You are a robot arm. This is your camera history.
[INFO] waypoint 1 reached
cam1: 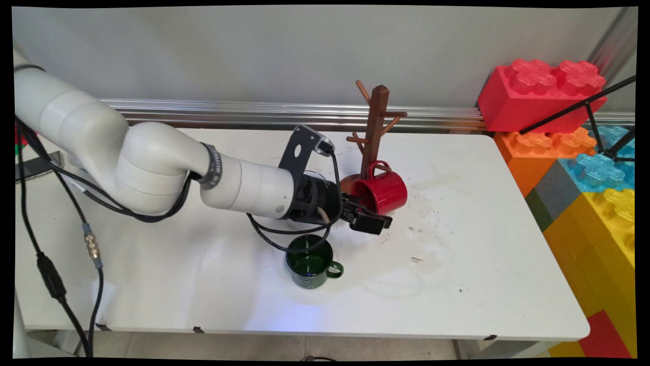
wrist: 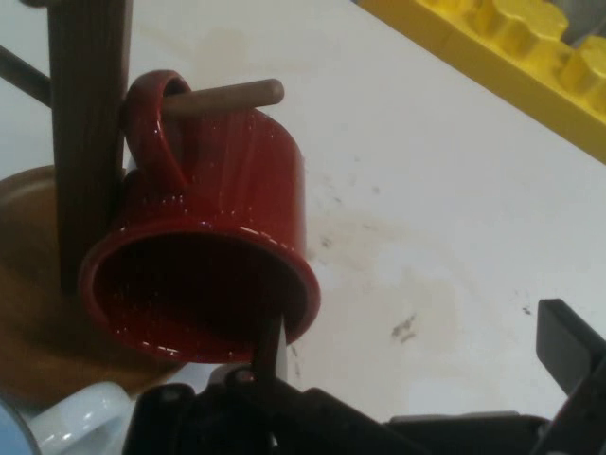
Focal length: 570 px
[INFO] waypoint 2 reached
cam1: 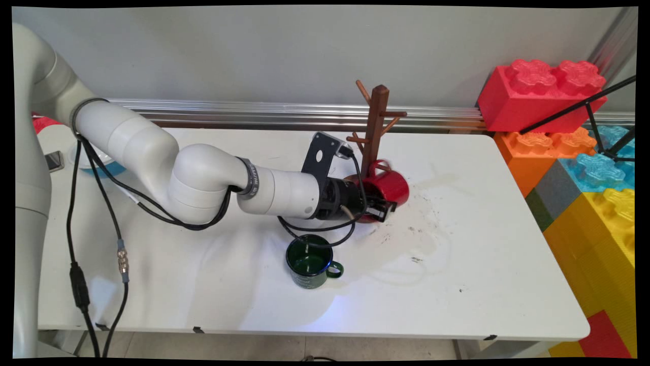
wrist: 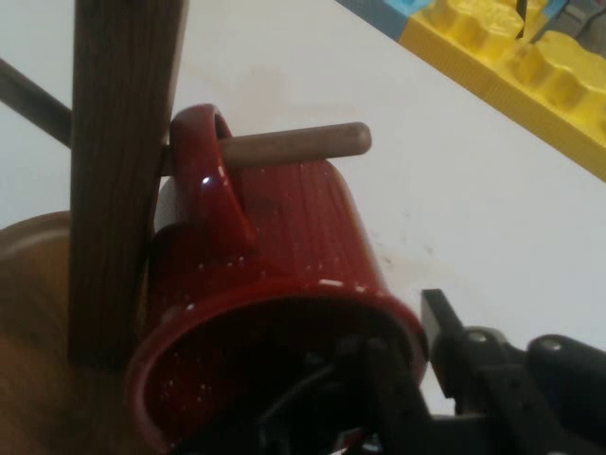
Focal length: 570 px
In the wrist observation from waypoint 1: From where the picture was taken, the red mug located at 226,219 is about 22 cm away.
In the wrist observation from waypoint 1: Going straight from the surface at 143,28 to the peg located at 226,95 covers 31 cm.
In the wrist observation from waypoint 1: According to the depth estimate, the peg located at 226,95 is 21 cm from the camera.
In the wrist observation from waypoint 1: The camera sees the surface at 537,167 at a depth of 54 cm.
